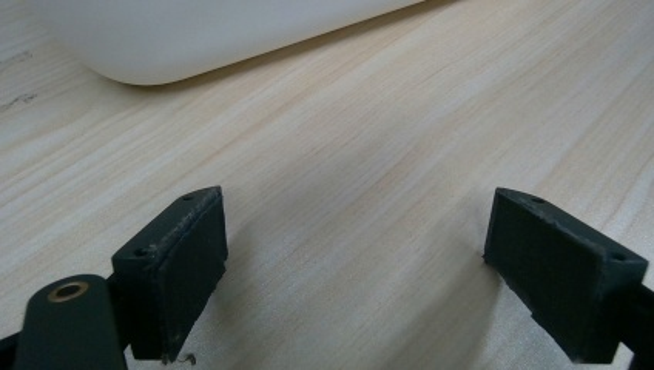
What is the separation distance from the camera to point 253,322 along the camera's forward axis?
108mm

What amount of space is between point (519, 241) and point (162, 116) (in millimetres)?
144

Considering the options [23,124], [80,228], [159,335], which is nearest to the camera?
[159,335]

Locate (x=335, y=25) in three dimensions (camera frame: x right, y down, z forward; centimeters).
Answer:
(0.4, -7.7, 16.1)

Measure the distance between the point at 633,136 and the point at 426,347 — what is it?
130mm

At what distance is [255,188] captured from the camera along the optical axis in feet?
0.428

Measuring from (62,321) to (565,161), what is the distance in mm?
167

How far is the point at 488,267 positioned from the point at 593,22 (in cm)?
15.3

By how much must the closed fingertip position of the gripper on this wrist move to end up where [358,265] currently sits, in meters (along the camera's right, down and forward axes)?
(0.001, 0.020, 0.002)

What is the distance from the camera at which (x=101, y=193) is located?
130 millimetres

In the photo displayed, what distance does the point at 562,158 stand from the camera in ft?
0.453

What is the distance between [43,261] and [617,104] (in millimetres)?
245

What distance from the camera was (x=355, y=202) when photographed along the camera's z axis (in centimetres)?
12.9

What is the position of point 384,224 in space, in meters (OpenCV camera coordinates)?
(0.021, 0.014, 0.124)

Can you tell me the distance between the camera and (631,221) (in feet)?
0.411

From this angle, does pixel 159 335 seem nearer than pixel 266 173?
Yes

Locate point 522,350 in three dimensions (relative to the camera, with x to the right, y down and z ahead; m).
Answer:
(0.058, 0.049, 0.098)

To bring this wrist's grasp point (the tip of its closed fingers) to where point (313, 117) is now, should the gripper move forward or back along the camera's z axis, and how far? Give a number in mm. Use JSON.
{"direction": "forward", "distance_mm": 33}

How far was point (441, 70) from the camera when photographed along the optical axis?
0.529 ft

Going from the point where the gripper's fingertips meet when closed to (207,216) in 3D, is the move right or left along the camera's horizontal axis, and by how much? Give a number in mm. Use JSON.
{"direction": "left", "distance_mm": 40}

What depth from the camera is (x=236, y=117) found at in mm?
147

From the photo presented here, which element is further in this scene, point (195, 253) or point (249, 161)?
point (249, 161)

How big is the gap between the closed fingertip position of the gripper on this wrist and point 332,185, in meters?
0.021

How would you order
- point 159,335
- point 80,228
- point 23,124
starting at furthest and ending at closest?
point 23,124
point 80,228
point 159,335

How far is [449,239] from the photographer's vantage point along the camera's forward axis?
120mm

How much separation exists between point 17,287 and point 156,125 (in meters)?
0.076

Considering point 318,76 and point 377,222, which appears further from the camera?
point 318,76
